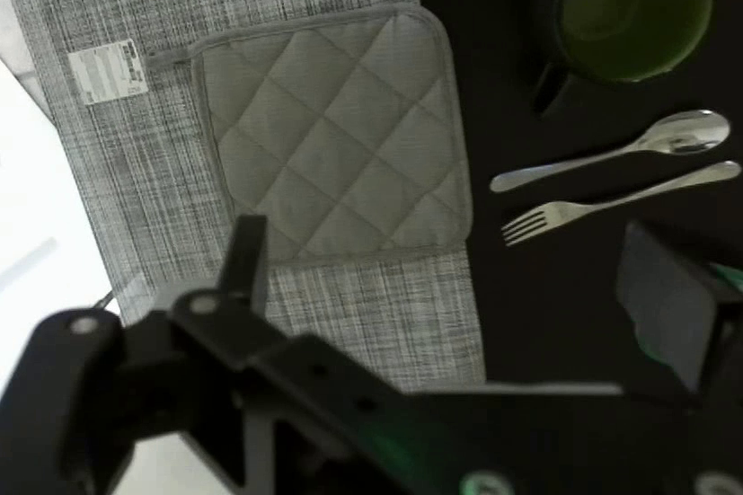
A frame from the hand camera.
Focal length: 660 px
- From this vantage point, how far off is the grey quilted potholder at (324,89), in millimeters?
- Close to 525 millimeters.
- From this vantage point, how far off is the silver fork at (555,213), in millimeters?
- Close to 529 millimeters.
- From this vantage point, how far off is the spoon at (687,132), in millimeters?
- Close to 483 millimeters.
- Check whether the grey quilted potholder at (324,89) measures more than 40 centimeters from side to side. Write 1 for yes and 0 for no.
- 0
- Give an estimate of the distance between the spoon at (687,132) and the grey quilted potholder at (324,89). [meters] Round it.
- About 0.27 meters.
